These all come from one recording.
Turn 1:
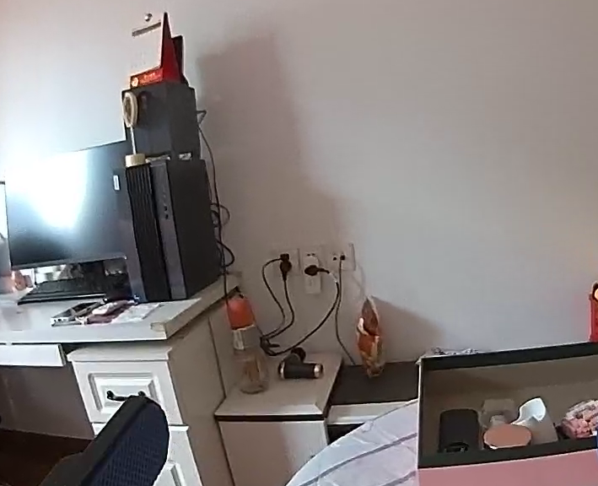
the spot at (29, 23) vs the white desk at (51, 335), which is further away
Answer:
spot at (29, 23)
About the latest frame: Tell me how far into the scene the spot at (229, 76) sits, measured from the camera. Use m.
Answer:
1.58
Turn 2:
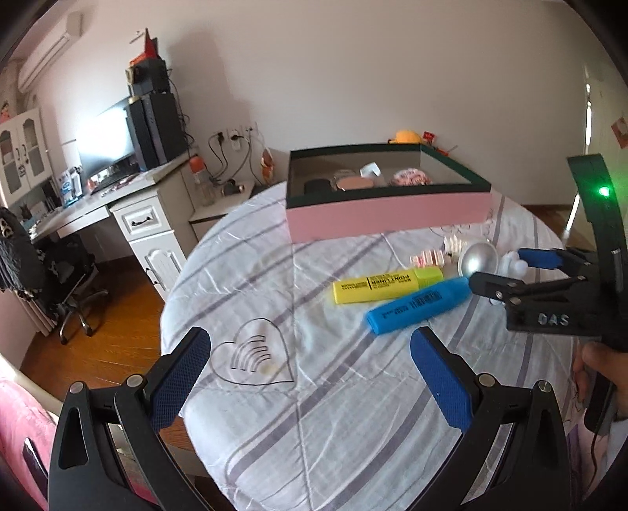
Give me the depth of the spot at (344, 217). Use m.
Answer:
0.27
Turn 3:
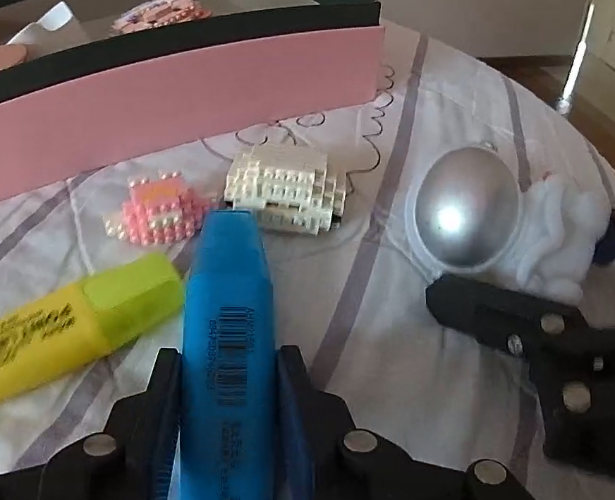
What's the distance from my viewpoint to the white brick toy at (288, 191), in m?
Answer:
0.15
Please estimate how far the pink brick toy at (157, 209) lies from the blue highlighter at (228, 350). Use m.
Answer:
0.06
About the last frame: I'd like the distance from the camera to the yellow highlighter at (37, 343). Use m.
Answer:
0.10
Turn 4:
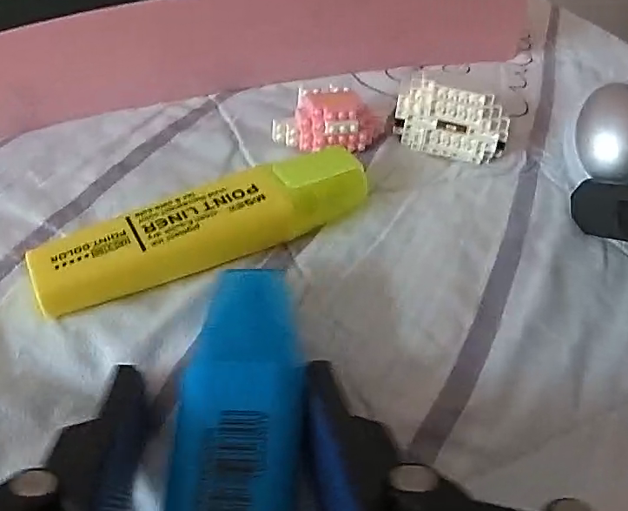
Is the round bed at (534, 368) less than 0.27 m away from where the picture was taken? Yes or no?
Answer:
Yes.
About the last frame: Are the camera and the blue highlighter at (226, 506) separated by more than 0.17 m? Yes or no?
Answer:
No.
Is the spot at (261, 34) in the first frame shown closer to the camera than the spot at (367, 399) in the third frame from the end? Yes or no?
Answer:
No.
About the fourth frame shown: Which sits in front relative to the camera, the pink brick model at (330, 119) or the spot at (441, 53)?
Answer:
pink brick model at (330, 119)
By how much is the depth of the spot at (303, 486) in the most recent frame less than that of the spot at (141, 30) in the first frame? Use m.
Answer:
1.27
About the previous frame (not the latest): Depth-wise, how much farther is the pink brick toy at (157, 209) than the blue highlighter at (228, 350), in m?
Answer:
0.03
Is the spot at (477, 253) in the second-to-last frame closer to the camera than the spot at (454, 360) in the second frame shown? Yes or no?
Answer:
No.
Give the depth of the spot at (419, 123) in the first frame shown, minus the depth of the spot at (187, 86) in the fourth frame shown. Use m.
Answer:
1.27
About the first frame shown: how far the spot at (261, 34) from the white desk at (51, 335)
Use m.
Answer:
1.07
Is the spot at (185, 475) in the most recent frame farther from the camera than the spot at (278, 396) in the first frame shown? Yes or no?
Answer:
No.
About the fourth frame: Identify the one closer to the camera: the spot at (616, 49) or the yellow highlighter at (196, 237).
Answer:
yellow highlighter at (196, 237)
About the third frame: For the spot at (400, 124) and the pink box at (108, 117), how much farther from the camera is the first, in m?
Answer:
0.05
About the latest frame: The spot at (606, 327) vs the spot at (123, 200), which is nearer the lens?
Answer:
spot at (606, 327)
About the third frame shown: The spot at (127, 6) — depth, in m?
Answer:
0.32
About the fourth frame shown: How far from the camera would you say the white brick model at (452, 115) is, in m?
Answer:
0.18
